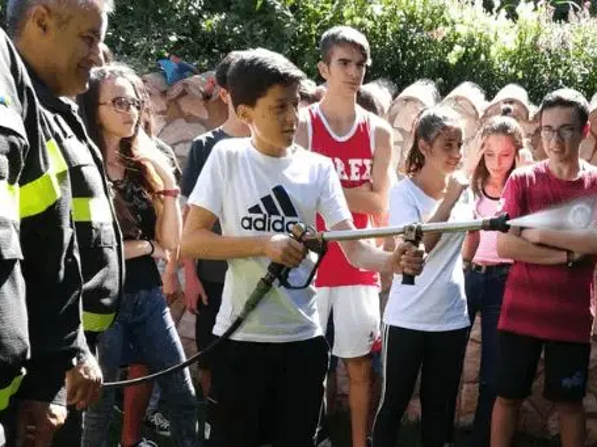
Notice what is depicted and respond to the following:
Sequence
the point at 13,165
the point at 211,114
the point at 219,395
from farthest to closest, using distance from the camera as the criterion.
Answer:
1. the point at 211,114
2. the point at 219,395
3. the point at 13,165

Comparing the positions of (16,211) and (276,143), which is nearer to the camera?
(16,211)

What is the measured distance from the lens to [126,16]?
813cm

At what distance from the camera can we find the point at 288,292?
3.82 metres

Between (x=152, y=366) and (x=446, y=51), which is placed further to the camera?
(x=446, y=51)

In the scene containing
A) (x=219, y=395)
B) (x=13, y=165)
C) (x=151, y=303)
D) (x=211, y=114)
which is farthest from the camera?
(x=211, y=114)

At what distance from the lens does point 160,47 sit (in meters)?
7.87

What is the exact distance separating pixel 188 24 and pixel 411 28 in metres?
1.65

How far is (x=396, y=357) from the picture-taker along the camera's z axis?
4907 millimetres

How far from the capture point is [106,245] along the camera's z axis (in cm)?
315

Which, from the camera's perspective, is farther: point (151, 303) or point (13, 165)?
point (151, 303)

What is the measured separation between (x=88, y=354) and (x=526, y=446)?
3587mm

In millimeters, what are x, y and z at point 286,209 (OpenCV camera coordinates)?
(-42, -51, 3869)

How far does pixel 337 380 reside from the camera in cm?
643

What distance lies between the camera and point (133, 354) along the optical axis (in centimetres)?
495

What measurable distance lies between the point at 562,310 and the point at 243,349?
169cm

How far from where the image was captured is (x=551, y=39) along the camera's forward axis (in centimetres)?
752

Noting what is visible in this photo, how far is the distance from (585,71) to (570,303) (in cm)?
294

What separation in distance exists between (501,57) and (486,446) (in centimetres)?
309

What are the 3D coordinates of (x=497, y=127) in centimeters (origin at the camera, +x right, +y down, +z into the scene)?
(102, -49, 556)

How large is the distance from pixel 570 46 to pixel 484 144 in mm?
2235

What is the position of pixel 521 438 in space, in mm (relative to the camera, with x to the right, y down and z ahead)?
(1248, 1205, 6074)

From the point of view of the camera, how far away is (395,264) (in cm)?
365
